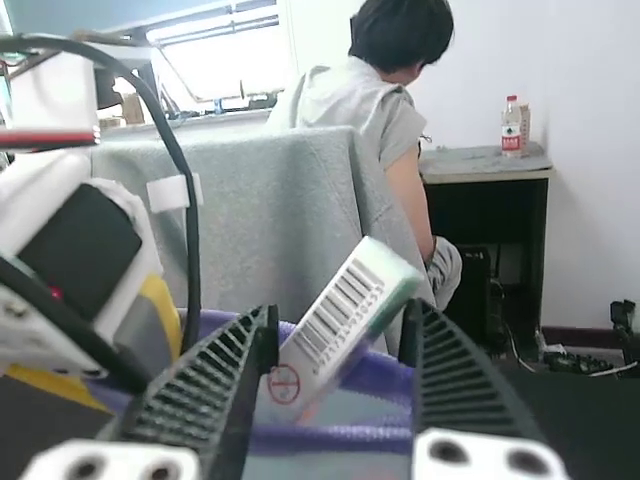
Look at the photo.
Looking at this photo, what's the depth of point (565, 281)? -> 1.59 m
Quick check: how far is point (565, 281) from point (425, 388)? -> 1.73 m
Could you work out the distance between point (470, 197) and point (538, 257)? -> 0.30 m
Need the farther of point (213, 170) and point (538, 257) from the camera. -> point (538, 257)
